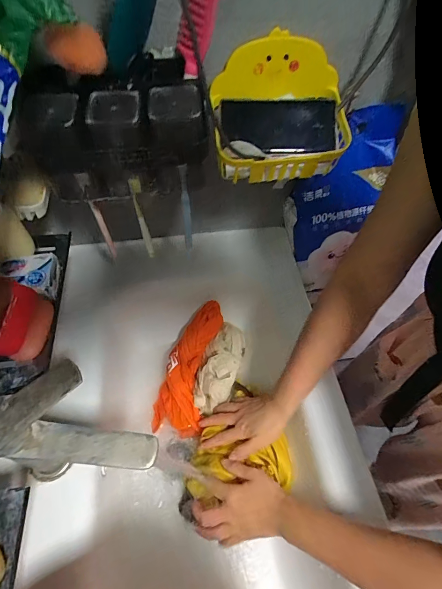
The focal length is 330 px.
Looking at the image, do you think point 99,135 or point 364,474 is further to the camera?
point 364,474

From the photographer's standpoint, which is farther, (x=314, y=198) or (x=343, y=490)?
(x=314, y=198)

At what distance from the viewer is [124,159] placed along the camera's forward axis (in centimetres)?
41.7

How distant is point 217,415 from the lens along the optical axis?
1.881 feet

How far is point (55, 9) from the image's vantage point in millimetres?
337

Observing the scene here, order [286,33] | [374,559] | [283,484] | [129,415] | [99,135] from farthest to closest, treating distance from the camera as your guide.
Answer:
[129,415] > [283,484] > [286,33] > [99,135] > [374,559]

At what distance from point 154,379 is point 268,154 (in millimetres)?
463

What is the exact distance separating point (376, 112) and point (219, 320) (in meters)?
0.45

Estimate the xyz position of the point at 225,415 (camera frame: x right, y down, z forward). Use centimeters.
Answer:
(0.8, 20.6, 56.6)

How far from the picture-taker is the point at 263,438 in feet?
1.66

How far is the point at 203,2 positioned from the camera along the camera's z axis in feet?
1.24

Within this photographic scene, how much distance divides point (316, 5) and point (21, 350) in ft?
1.85

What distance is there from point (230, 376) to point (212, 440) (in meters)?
0.13

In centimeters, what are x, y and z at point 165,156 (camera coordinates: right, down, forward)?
(-7.1, -17.6, 42.6)

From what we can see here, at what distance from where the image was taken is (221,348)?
0.65 metres

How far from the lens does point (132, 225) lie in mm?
665

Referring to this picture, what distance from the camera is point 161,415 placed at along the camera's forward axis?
0.61 m

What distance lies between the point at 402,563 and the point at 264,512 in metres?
0.17

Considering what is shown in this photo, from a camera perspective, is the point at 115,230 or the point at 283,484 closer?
the point at 283,484

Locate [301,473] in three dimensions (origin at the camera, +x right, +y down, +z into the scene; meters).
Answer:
(0.116, 0.258, 0.479)

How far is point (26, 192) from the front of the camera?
47.7 centimetres

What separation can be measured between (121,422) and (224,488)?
23.8 cm

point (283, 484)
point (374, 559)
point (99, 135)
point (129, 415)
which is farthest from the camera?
point (129, 415)
